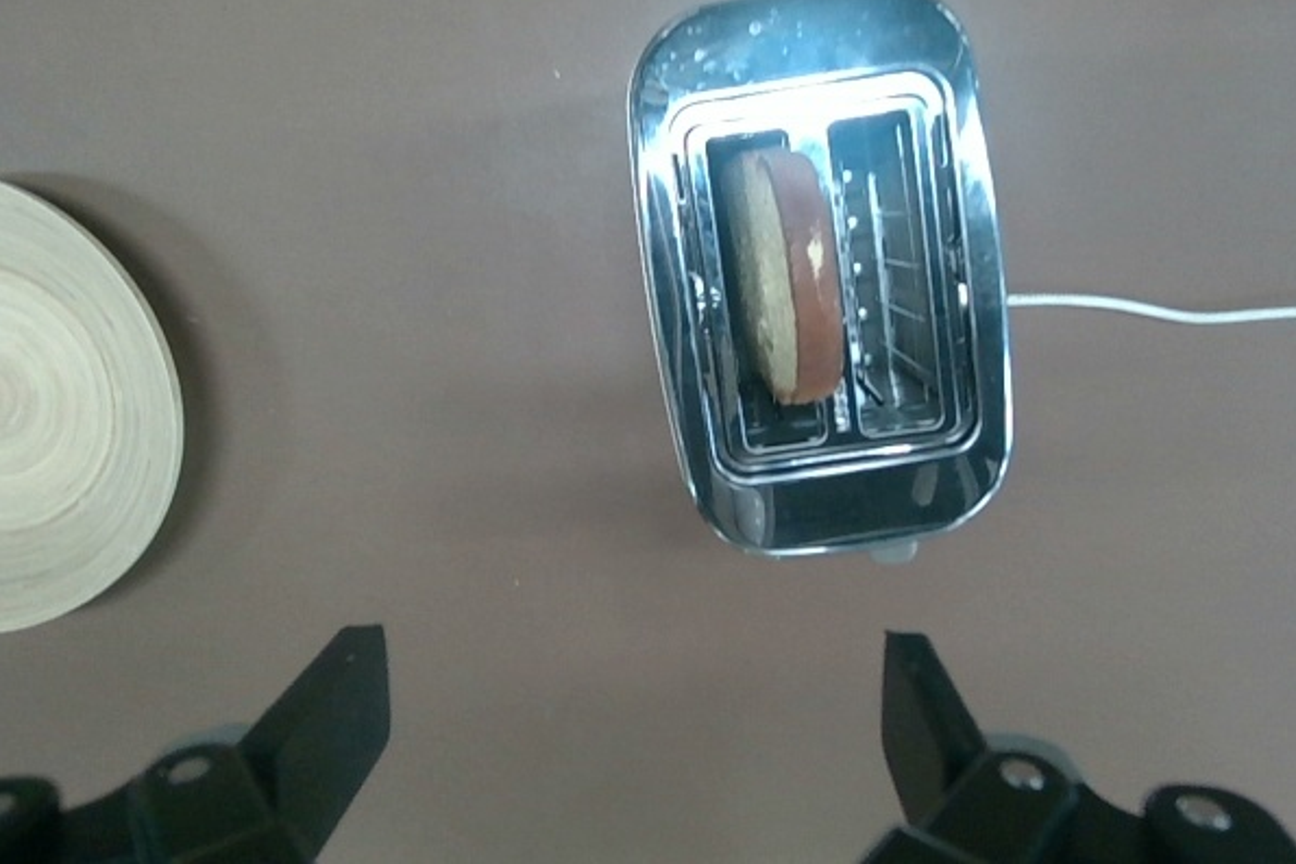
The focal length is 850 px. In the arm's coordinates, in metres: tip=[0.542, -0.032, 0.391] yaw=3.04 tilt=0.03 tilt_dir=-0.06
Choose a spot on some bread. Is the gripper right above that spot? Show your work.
Bread: at (769, 188)
Where the gripper would land: (687, 422)
Gap right in the picture ≈ 0.035 m
Gap up in the picture ≈ 0.100 m
Picture right, in the arm's axes = (cos(yaw), sin(yaw)) = (cos(3.04), sin(3.04)) = (-0.995, 0.101)
Picture up, in the arm's axes = (-sin(yaw), cos(yaw)) = (-0.101, -0.995)
Move = gap right · picture right + gap up · picture up = 0.035 · (-0.995, 0.101) + 0.100 · (-0.101, -0.995) = (-0.045, -0.096) m
Target = tip + move = (0.542, -0.032) + (-0.045, -0.096) = (0.497, -0.128) m
Distance to move = √((-0.045)² + (-0.096)²) = 0.106 m
Lined up (within 0.02 m)? 0.106 ≥ 0.02, so no
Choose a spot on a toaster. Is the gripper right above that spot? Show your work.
Toaster: at (848, 75)
Where the gripper would land: (687, 422)
Gap right in the picture ≈ 0.069 m
Gap up in the picture ≈ 0.149 m
Picture right, in the arm's axes = (cos(yaw), sin(yaw)) = (cos(3.04), sin(3.04)) = (-0.995, 0.101)
Picture up, in the arm's axes = (-sin(yaw), cos(yaw)) = (-0.101, -0.995)
Move = gap right · picture right + gap up · picture up = 0.069 · (-0.995, 0.101) + 0.149 · (-0.101, -0.995) = (-0.084, -0.141) m
Target = tip + move = (0.542, -0.032) + (-0.084, -0.141) = (0.458, -0.173) m
Distance to move = √((-0.084)² + (-0.141)²) = 0.164 m
Lined up (within 0.02 m)? 0.164 ≥ 0.02, so no
